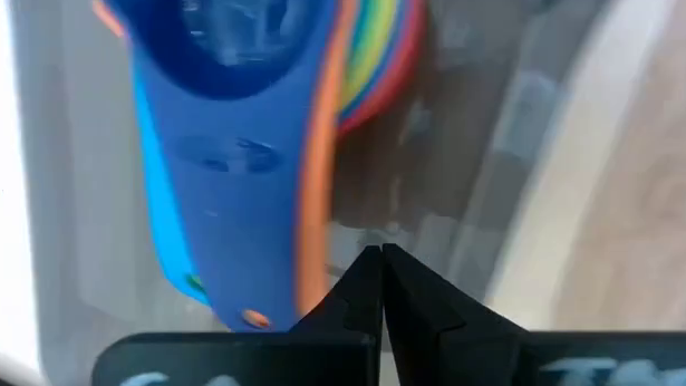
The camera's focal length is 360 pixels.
depth of the spot at column 488, row 48 - 5 inches
farther from camera (the spot at column 131, row 260 vs the spot at column 521, row 185) - the spot at column 131, row 260
which nearer the spot at column 567, row 252 vs the spot at column 553, row 334 - the spot at column 553, row 334
larger camera distance the spot at column 455, row 307 or the spot at column 428, row 143 - the spot at column 428, row 143
